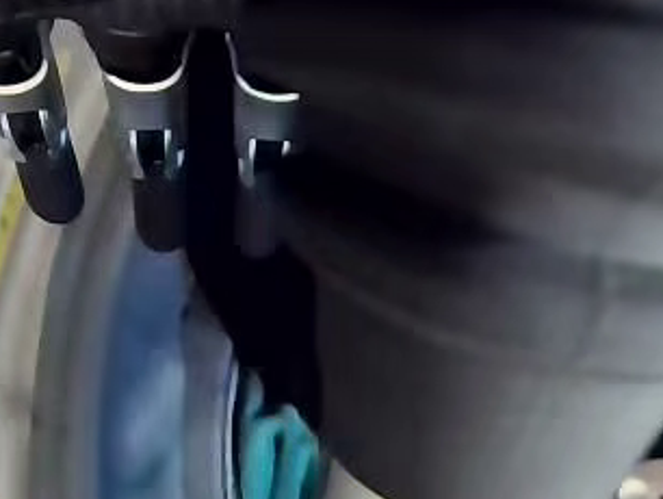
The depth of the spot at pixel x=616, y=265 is 2.5 in.
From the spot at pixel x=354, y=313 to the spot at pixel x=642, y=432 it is 1.4 in.
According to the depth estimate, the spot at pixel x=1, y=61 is 3.9 in from the camera.
